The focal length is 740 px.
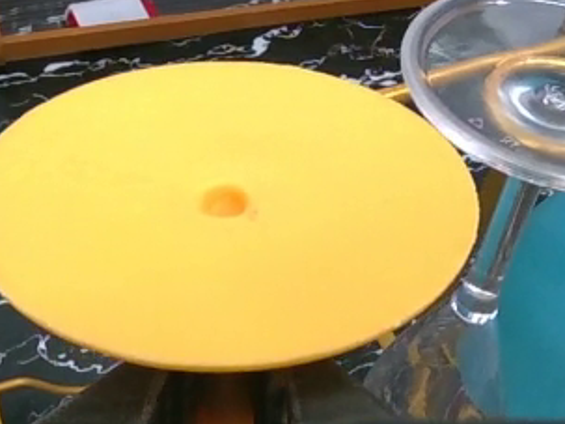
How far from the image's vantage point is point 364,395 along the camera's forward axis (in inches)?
3.66

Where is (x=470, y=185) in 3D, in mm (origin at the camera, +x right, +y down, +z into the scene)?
(29, -4, 112)

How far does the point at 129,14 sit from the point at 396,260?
24.85 inches

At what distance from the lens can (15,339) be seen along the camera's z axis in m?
0.477

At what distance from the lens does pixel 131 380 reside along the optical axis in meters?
0.096

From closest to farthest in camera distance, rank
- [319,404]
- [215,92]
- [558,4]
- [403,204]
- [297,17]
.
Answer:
[319,404] < [403,204] < [215,92] < [558,4] < [297,17]

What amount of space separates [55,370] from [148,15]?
0.358m

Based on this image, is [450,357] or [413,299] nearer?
[413,299]

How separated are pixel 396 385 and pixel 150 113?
155 mm

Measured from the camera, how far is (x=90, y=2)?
0.691 metres

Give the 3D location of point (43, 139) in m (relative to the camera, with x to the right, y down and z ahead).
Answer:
(-0.039, -0.012, 0.118)

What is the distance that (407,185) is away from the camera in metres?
0.112

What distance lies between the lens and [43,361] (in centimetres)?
46.7

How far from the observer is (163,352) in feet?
0.295

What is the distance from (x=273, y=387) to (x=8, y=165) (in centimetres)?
5.3

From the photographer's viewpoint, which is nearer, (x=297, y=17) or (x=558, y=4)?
(x=558, y=4)

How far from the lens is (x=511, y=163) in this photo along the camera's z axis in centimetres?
13.4

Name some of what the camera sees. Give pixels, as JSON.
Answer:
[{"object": "yellow wine glass", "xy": [219, 213]}]
